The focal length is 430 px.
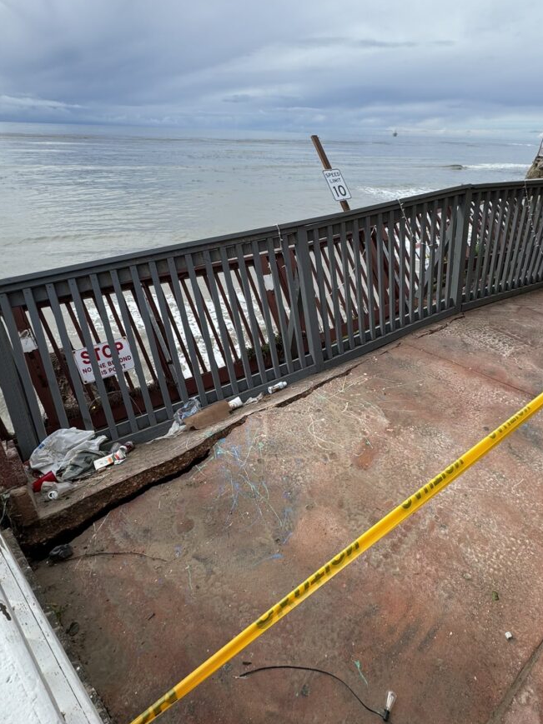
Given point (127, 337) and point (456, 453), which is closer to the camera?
point (456, 453)

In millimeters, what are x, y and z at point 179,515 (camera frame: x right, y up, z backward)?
(-518, -882, -2498)

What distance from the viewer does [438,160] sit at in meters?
68.8

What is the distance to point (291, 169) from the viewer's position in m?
43.8

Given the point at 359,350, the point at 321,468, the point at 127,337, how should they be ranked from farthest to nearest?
the point at 359,350 > the point at 127,337 > the point at 321,468

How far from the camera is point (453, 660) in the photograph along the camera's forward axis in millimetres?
1711

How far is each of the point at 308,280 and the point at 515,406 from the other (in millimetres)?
1997

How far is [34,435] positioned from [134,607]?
1.59m

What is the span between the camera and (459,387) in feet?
11.5

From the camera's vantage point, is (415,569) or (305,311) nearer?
(415,569)

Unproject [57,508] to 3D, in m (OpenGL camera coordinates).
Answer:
(-1.17, -0.81, -2.46)

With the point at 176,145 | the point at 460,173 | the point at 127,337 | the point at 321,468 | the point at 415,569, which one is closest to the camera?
the point at 415,569

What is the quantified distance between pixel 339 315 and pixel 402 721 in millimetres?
3057

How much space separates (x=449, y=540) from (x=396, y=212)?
3.15 meters

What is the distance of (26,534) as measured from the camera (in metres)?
2.33

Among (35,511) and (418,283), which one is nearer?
(35,511)

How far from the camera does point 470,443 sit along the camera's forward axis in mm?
2845

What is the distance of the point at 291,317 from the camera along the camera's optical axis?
3851mm

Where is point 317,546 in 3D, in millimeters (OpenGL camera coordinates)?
(250, -973, -2236)

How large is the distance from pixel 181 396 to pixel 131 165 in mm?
46827

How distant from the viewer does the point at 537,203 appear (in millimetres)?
5292

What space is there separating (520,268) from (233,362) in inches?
172

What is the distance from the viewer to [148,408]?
3411mm
